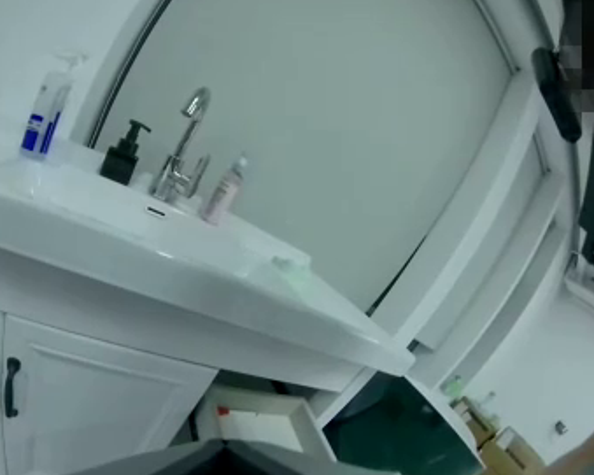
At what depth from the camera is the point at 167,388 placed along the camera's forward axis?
0.293 metres

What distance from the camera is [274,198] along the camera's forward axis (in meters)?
1.016

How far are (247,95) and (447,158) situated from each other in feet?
3.534

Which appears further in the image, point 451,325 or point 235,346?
point 451,325

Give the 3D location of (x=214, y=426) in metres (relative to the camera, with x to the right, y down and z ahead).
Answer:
(-0.114, 0.283, 0.315)

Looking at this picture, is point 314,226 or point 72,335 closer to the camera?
point 72,335

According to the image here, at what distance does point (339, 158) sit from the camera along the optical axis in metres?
1.096

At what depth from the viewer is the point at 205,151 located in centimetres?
84.6

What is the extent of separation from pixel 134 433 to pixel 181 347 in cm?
20.4

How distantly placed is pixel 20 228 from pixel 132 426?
340mm

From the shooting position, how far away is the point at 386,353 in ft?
1.403

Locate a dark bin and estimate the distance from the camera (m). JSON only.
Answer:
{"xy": [407, 432], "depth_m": 0.795}

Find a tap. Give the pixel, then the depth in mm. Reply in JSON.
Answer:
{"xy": [169, 177], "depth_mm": 569}

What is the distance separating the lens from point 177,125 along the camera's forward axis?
0.777 m

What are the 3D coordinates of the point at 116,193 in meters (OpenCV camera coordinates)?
(-0.358, -0.110, 0.473)

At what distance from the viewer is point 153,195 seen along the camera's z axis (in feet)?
1.877

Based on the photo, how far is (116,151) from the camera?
1.594ft

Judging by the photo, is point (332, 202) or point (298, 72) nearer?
point (298, 72)

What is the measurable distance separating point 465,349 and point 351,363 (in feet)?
6.637
